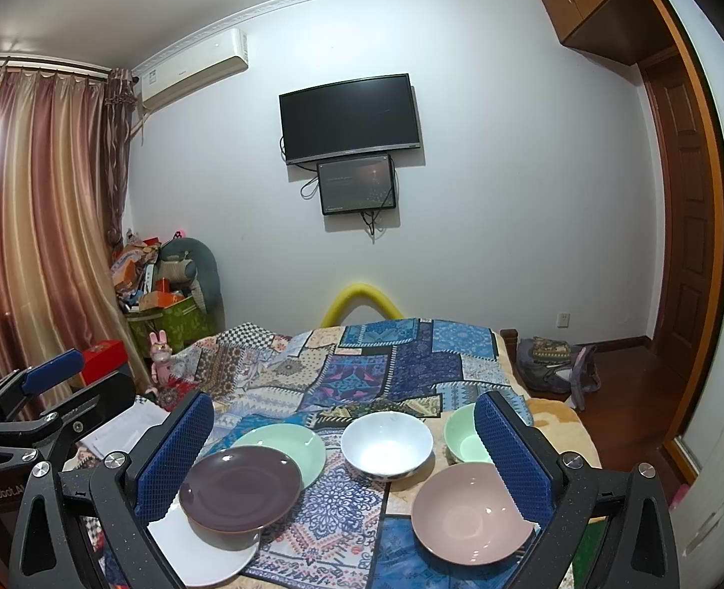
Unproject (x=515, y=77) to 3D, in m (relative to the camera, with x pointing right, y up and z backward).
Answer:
(0.904, 1.255, -1.302)

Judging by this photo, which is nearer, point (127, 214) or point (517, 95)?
point (517, 95)

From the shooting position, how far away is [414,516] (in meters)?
0.294

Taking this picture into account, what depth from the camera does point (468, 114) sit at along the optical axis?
1419 mm

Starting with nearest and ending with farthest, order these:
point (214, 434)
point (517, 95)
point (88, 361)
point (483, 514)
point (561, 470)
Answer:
point (561, 470), point (483, 514), point (214, 434), point (88, 361), point (517, 95)

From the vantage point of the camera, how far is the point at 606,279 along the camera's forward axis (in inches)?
60.39

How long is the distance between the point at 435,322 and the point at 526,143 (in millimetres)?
1233

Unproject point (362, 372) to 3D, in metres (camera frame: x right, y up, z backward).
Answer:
(0.002, -0.228, -0.887)

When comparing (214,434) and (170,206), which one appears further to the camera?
(170,206)

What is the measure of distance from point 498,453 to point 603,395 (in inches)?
71.98

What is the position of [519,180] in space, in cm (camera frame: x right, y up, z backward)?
(88.1, 63.8, -147.9)

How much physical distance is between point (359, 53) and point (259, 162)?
35.12 inches

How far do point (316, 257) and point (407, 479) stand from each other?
148.4 centimetres

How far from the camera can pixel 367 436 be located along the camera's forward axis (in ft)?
1.599

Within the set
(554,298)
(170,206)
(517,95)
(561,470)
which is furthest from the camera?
(170,206)

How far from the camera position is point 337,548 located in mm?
291

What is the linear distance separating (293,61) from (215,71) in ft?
1.744

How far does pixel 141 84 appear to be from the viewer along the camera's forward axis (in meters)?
1.433

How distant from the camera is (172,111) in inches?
63.67

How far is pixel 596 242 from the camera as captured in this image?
1.486 m

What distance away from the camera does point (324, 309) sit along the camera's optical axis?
1.846 meters

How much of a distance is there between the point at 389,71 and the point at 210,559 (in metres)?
2.006

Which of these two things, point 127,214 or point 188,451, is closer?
point 188,451
